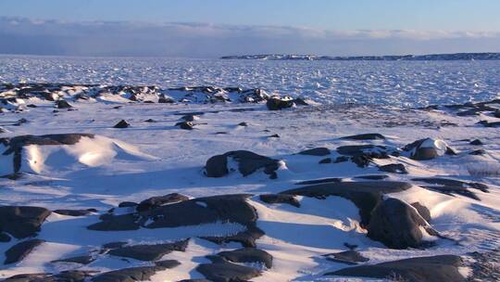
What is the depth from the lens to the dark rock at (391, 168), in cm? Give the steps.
Edge pixels: (378, 167), (406, 169)
True size across the view ≈ 34.2 cm
Size in the image = √((406 - 378)² + (169 - 167)²) = 28 px
Focal length ≈ 630 px
Distance = focal length × true size / size in the image = 630 × 34.2 / 28 = 769.5 cm
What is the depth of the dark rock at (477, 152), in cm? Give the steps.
Edge pixels: (468, 152), (486, 152)
True size across the view ≈ 24.2 cm
Size in the image = 486 - 468 = 18 px
Distance = focal length × true size / size in the image = 630 × 24.2 / 18 = 847.0 cm
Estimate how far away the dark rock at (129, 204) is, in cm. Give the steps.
Edge pixels: (118, 204), (138, 203)
True size across the view ≈ 18.5 cm
Size in the image = √((138 - 118)² + (204 - 203)²) = 20 px
Distance = focal length × true size / size in the image = 630 × 18.5 / 20 = 582.8 cm
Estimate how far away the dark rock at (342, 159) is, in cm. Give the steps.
Edge pixels: (333, 161), (349, 158)
True size across the view ≈ 19.5 cm
Size in the image = √((349 - 333)² + (161 - 158)²) = 16 px
Distance = focal length × true size / size in the image = 630 × 19.5 / 16 = 767.8 cm
